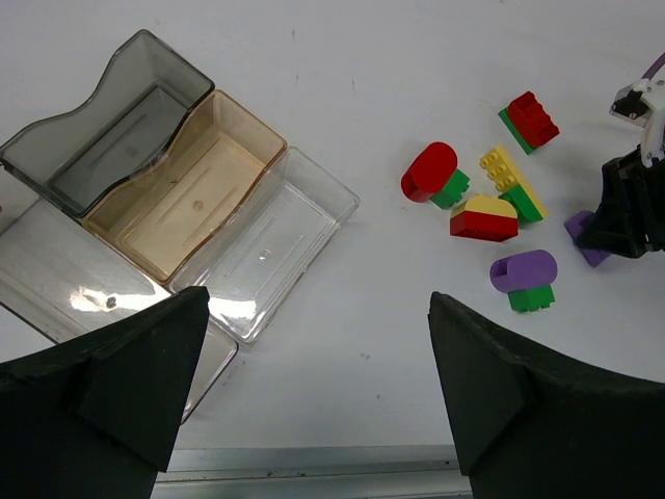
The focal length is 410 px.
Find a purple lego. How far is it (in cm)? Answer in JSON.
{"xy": [532, 269], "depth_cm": 42.6}
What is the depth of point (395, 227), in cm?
43.5
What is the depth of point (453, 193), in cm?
42.6
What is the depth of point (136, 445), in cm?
9.8
